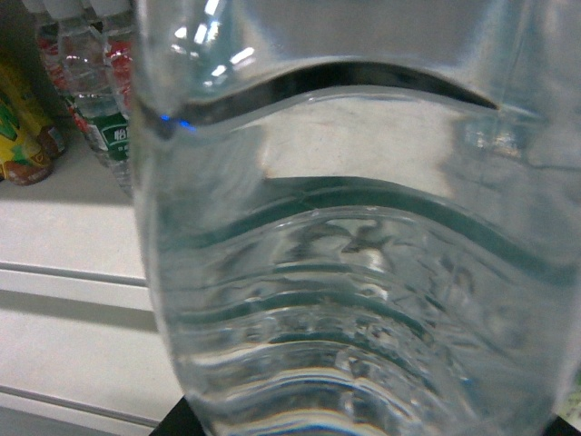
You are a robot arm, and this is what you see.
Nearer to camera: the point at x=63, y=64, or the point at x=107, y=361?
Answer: The point at x=63, y=64
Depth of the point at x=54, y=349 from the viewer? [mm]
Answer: 611 mm
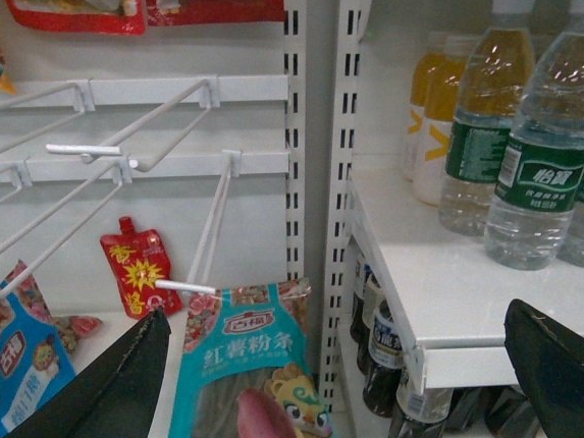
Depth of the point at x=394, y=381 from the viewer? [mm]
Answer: 523 mm
